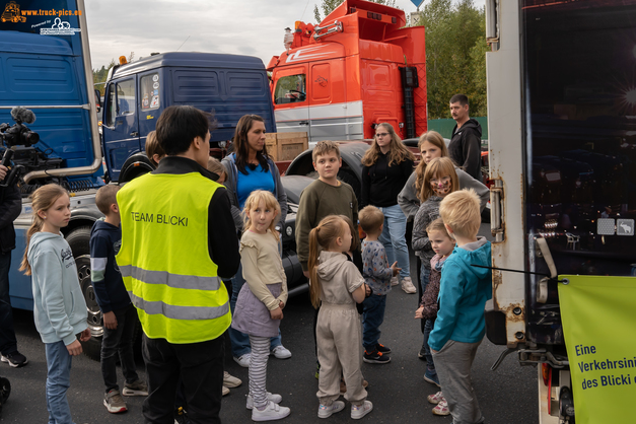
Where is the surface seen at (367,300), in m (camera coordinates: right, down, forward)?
(0.34, 0.60, 3.59)

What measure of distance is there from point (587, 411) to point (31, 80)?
694 centimetres

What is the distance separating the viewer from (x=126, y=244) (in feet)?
7.82

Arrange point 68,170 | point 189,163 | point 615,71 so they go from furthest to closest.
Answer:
point 68,170 > point 189,163 > point 615,71

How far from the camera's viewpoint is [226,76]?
27.4 feet

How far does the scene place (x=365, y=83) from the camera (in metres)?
9.88

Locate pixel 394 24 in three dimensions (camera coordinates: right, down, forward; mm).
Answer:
(1569, -3861, 10956)

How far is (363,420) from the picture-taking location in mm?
3111

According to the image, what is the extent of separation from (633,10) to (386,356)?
276 centimetres

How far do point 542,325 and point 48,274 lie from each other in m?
2.48

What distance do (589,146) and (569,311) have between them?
0.62 metres

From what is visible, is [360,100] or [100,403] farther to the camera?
[360,100]

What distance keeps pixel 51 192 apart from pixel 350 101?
748 centimetres

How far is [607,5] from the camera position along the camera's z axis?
189 cm

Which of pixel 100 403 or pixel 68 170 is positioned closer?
pixel 100 403

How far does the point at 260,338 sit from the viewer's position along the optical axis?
323 centimetres

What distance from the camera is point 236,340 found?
397cm

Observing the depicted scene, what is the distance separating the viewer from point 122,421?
326 cm

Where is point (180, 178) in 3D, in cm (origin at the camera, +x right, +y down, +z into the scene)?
(-57, -14, 220)

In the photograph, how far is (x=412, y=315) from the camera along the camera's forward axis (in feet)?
15.7

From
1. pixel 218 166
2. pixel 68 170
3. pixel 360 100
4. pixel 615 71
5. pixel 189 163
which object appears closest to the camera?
pixel 615 71

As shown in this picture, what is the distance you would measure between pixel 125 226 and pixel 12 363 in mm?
2529
